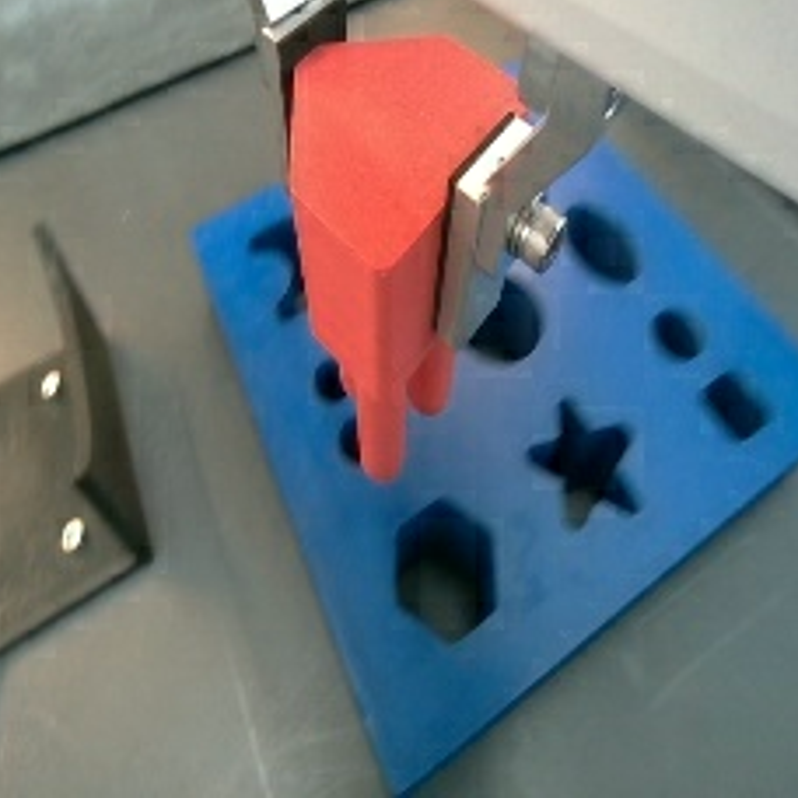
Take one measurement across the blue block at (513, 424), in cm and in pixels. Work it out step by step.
Actual size ≈ 23.0 cm
Endpoints: (287, 507), (776, 328)
Size in pixels = √((776 − 287)² + (507 − 328)²) = 521 px
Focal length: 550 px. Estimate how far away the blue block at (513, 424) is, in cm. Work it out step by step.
Depth = focal length × actual size ÷ size in pixels = 550 × 23.0 ÷ 521 = 24.3 cm
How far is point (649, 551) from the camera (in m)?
0.208
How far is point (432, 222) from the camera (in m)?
0.105
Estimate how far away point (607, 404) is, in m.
0.237
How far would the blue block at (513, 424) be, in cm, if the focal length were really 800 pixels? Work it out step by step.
Depth = focal length × actual size ÷ size in pixels = 800 × 23.0 ÷ 521 = 35.3 cm
